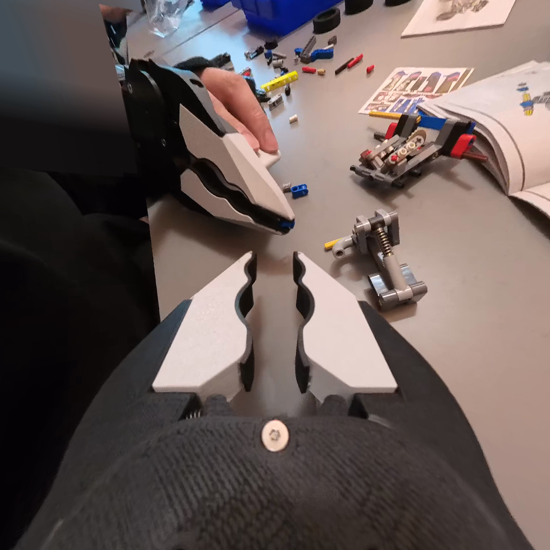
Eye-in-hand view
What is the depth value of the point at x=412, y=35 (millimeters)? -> 292mm
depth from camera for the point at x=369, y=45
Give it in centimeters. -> 31.3cm
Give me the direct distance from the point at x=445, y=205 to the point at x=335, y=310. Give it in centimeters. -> 15.1cm
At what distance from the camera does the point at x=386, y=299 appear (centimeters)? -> 13.3cm
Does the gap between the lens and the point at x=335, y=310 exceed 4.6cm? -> Yes
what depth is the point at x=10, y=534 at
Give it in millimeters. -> 133mm
